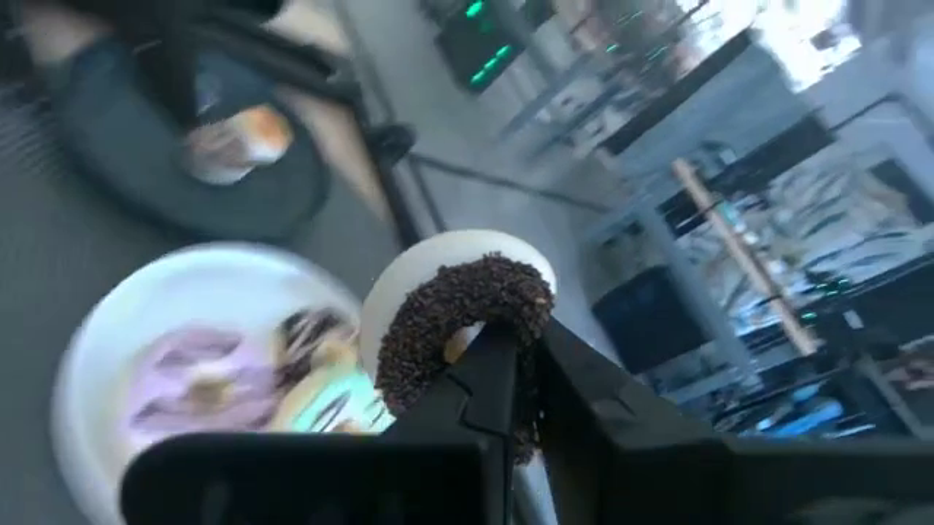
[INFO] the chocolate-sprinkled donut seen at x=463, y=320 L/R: left
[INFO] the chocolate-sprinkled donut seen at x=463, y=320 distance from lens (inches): 4
